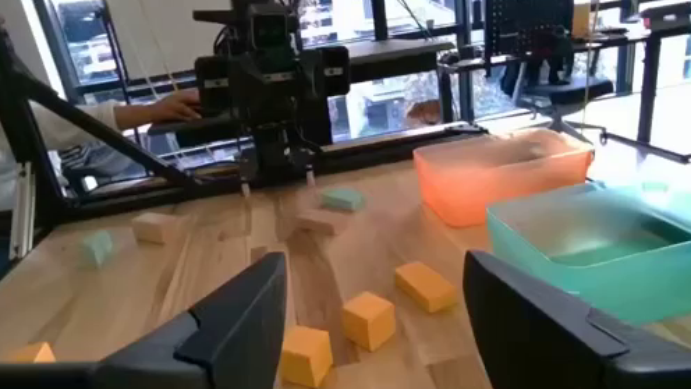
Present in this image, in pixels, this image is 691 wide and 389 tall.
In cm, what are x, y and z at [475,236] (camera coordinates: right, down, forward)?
(14.1, 4.5, 49.5)

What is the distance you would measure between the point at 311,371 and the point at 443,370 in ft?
0.31

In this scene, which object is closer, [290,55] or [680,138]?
[290,55]

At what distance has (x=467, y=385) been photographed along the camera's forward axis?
1.011ft

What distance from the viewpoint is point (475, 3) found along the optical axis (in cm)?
352.6

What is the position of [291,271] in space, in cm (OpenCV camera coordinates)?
(-5.7, 8.1, 47.7)

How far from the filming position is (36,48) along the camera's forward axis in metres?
2.88

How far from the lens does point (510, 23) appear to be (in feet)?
7.62

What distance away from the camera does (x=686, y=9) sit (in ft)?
8.60

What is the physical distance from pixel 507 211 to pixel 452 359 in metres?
0.15

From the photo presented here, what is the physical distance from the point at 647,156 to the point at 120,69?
3551 mm

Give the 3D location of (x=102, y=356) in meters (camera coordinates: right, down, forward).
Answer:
(-0.211, 0.140, 0.385)

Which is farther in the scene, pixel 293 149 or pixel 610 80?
pixel 610 80

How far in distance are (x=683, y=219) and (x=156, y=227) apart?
582 millimetres

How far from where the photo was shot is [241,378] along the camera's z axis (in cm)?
7.1

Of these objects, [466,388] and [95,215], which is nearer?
[466,388]

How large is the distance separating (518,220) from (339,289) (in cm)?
18.0

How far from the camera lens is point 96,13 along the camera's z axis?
3.04 metres

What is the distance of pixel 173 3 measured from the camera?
3001 millimetres

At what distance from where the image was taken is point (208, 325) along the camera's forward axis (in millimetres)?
69

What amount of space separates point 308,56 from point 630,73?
12.060 feet

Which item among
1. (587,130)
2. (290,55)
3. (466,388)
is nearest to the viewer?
(466,388)

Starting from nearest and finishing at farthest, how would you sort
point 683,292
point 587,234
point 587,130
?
point 683,292
point 587,234
point 587,130
